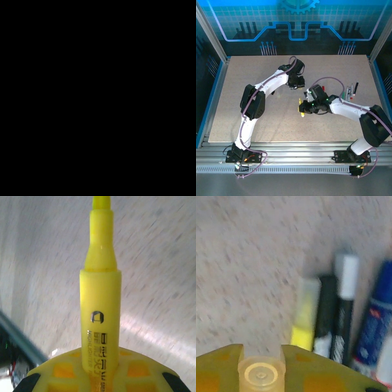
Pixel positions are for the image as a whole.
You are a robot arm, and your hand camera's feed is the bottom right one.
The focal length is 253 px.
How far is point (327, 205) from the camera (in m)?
0.174
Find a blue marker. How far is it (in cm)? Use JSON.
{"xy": [380, 315], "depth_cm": 19.4}
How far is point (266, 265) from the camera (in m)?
0.168
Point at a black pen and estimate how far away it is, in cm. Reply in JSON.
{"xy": [327, 312], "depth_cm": 17.8}
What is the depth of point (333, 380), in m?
0.069
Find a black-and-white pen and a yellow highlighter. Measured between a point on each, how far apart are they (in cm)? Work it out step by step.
Black-and-white pen: pixel (346, 296), depth: about 18.1 cm
Yellow highlighter: pixel (304, 314), depth: about 17.5 cm
Difference in the image plane: about 3.3 cm
Depth difference = 18.1 - 17.5 = 0.6 cm
Straight-line distance = sqrt(difference in the image plane^2 + depth difference^2) = sqrt(3.3^2 + 0.6^2) = 3.4 cm
